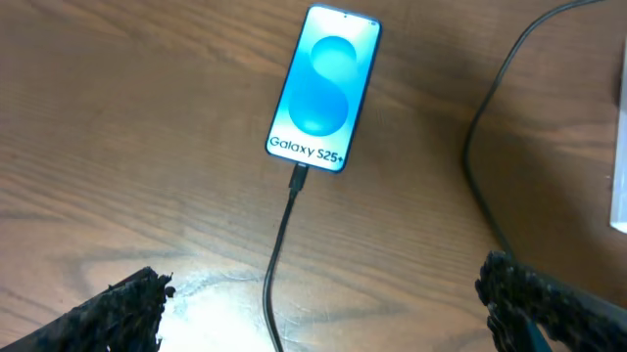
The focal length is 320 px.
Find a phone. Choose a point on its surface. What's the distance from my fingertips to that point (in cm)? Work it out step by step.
Where the fingertips would meet: at (309, 290), depth ≈ 9.5 cm
Phone: at (318, 107), depth ≈ 29.1 cm
Forward = object depth - fingertip depth = 29.1 - 9.5 = 19.6 cm
Right of the fingertips ≈ 0.8 cm
Down from the fingertips ≈ -9.6 cm
Total distance = sqrt(forward^2 + right^2 + down^2) = sqrt(19.6^2 + 0.8^2 + (-9.6)^2) = 21.8 cm
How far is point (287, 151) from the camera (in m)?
0.287
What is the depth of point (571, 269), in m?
0.288
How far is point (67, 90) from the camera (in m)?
0.293
